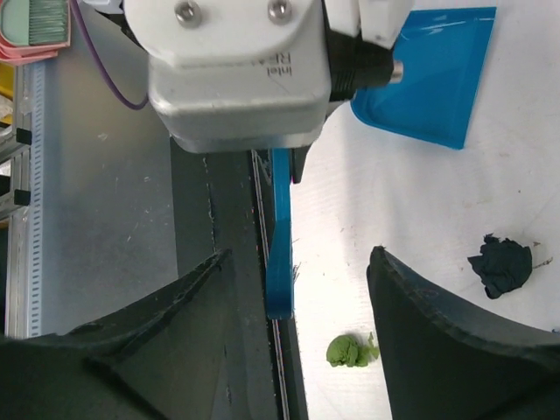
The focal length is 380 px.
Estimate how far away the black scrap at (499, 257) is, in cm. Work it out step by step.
Actual size ~ 4.6 cm
Edge pixels: (487, 234), (517, 288)
Apparent size = sqrt((517 - 487)**2 + (288 - 234)**2) = 62 px
Depth = focal length * actual size / apparent size = 380 * 4.6 / 62 = 28.2 cm
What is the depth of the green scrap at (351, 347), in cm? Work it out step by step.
Actual size ~ 2.8 cm
Edge pixels: (351, 335), (353, 366)
Apparent size = sqrt((353 - 351)**2 + (366 - 335)**2) = 31 px
Depth = focal length * actual size / apparent size = 380 * 2.8 / 31 = 34.3 cm
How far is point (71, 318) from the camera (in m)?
0.587
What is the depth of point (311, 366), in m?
0.379
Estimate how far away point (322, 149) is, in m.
0.406
